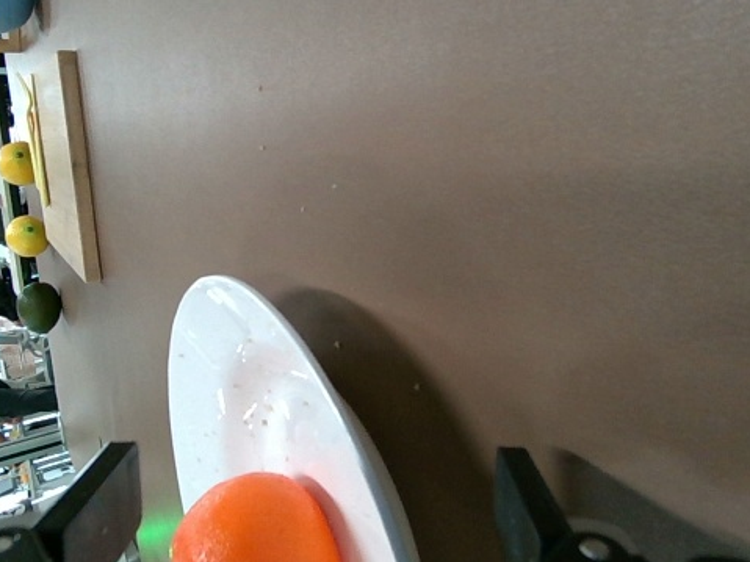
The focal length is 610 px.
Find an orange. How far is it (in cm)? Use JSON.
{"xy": [257, 551], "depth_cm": 21.5}
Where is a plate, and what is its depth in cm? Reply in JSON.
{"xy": [230, 381], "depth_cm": 29.5}
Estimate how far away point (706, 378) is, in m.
0.12
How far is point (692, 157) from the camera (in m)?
0.11
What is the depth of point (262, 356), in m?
0.26
